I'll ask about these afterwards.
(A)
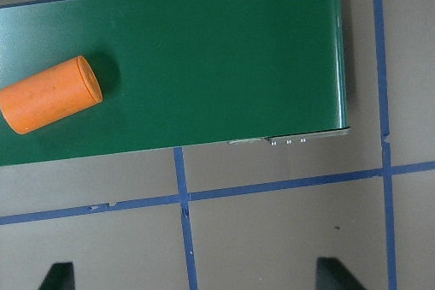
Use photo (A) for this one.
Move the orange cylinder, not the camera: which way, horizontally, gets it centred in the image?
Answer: Right.
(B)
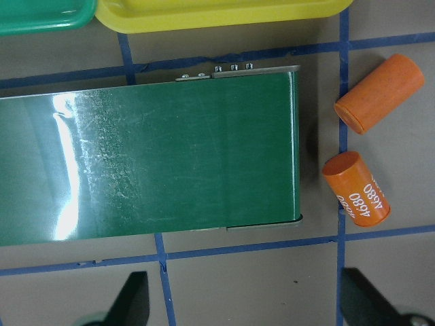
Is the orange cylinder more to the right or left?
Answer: Right.
